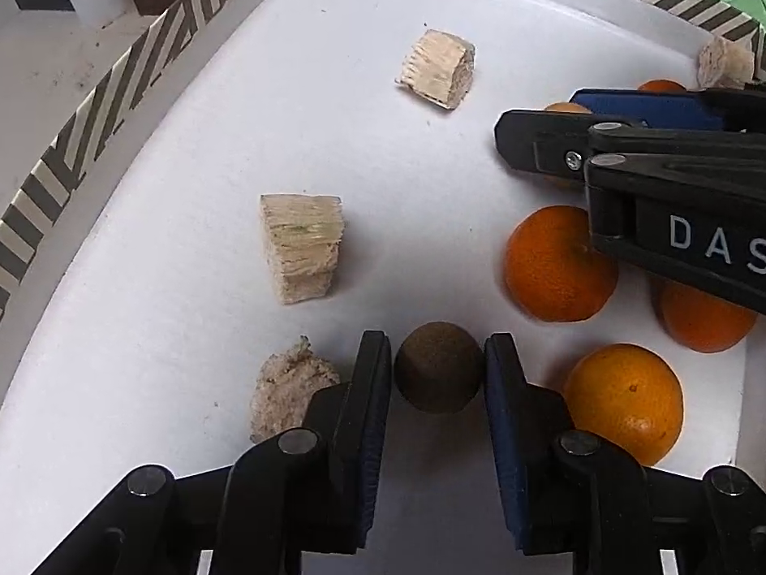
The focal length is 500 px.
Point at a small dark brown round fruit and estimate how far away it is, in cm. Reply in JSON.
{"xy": [437, 361], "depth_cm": 11.3}
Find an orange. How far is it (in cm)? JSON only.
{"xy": [622, 395], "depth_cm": 10.6}
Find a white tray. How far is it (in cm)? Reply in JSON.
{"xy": [131, 339], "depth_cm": 12.1}
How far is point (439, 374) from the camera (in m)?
0.112
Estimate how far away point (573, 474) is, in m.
0.072
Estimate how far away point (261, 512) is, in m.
0.061
